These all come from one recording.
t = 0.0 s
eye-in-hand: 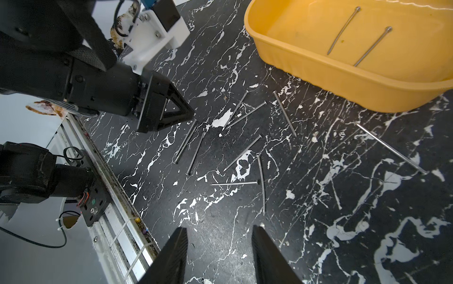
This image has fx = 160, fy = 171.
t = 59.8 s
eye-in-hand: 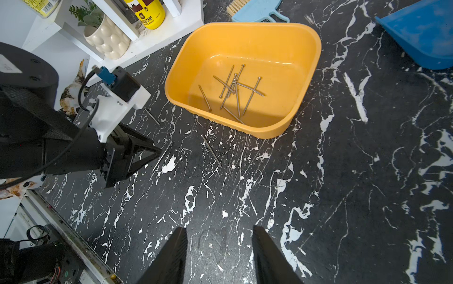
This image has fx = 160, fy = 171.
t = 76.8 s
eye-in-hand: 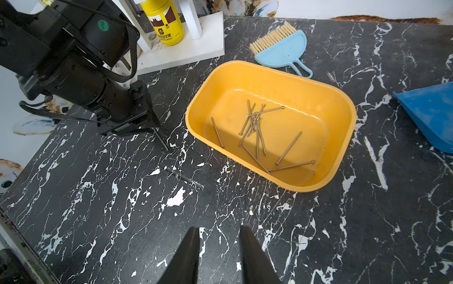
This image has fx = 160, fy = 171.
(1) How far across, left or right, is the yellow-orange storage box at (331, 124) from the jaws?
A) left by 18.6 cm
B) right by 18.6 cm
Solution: B
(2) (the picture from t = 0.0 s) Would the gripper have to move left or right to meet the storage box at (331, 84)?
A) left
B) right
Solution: B
